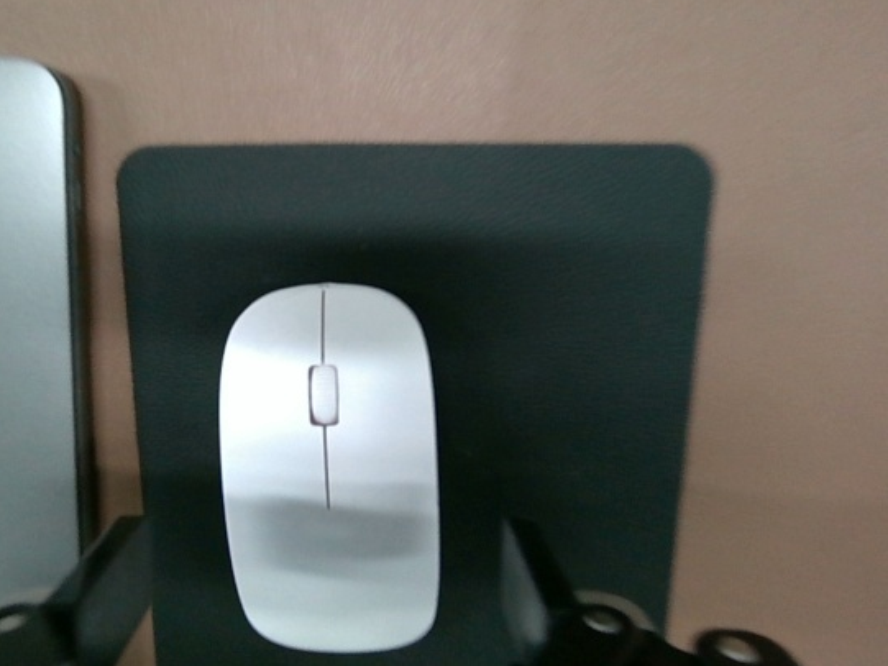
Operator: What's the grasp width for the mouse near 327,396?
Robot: 5.9 cm
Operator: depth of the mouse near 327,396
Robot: Estimated at 17.3 cm.
